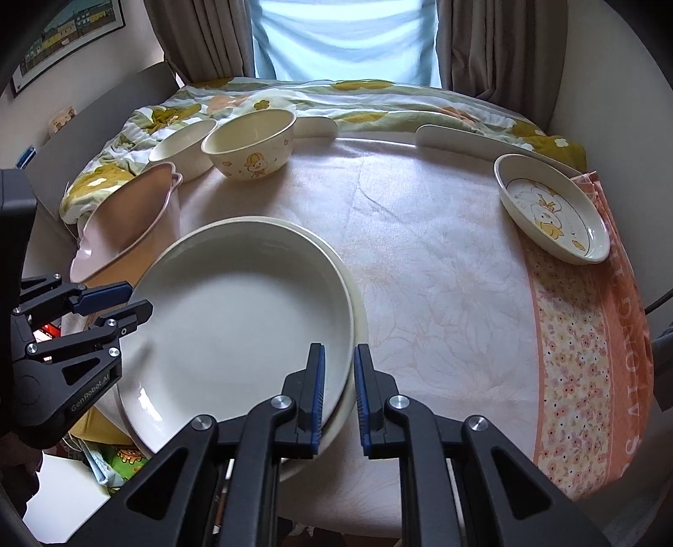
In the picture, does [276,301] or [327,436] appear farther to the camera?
[276,301]

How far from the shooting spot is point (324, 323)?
0.15m

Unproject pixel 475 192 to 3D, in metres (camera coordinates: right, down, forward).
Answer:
(0.161, -0.109, 0.257)

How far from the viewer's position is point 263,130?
0.986ft

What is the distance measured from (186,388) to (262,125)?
0.33 metres

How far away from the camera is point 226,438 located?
0.207 ft

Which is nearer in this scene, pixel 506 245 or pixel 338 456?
pixel 338 456

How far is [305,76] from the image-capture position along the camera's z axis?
1.11 metres

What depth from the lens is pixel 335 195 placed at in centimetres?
26.2

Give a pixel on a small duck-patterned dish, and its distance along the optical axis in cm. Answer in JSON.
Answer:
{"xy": [551, 208], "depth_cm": 24.4}

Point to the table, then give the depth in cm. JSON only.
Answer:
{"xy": [441, 274], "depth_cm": 20.7}

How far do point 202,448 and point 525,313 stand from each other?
23.9cm

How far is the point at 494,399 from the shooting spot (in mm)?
151

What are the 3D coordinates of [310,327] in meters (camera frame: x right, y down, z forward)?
(-0.016, 0.024, 0.151)

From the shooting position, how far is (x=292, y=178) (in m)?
0.28

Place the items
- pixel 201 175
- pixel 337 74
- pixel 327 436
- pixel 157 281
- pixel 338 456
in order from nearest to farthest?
pixel 327 436 < pixel 338 456 < pixel 157 281 < pixel 201 175 < pixel 337 74

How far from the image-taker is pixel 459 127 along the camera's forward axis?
0.58m

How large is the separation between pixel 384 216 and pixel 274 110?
0.21 metres

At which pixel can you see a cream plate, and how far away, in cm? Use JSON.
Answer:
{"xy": [357, 311], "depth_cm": 13.9}

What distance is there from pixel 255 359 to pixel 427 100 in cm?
105.9
